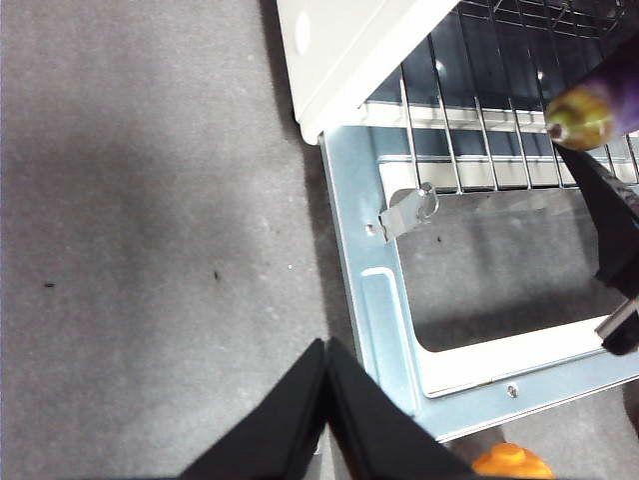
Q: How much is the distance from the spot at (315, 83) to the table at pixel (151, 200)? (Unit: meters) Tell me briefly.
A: Looks like 0.10 meters.
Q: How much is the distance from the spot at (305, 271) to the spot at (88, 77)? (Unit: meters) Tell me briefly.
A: Looks like 0.15 meters.
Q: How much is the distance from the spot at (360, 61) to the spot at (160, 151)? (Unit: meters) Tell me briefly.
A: Looks like 0.12 meters.
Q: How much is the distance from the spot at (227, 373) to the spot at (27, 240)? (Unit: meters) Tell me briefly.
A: Looks like 0.11 meters.
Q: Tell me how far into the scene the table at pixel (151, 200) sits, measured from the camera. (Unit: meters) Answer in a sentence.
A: The camera is 0.23 meters from the table at pixel (151, 200).
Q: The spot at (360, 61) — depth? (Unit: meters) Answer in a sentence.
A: Its depth is about 0.18 meters.
